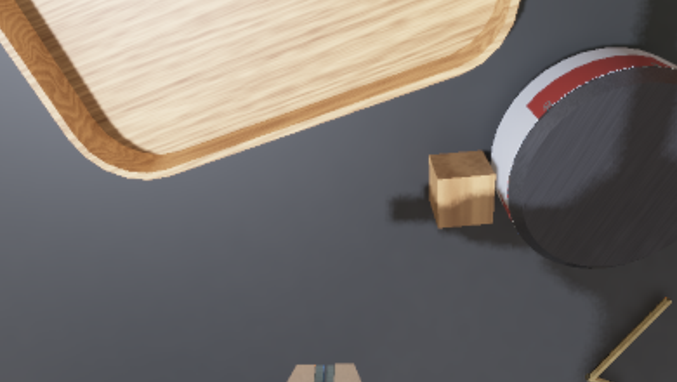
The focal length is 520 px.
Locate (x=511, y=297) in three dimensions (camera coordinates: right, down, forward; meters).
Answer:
(0.089, 0.054, 0.261)

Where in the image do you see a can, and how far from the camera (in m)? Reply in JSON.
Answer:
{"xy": [611, 157], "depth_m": 0.184}

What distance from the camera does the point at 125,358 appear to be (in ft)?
0.92

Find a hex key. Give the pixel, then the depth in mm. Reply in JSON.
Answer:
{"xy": [624, 346], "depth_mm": 272}

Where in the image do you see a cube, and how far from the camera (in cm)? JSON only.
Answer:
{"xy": [460, 188], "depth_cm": 20.4}

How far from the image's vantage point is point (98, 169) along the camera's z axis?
0.744 ft

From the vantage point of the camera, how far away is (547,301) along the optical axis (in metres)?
0.26

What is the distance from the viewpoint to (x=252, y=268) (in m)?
0.25

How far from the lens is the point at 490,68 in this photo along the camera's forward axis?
0.20 metres

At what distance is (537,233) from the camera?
200 millimetres

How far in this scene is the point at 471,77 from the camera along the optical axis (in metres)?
0.21

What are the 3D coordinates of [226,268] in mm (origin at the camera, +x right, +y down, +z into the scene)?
(-52, 37, 252)

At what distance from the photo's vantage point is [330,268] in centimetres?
25.2
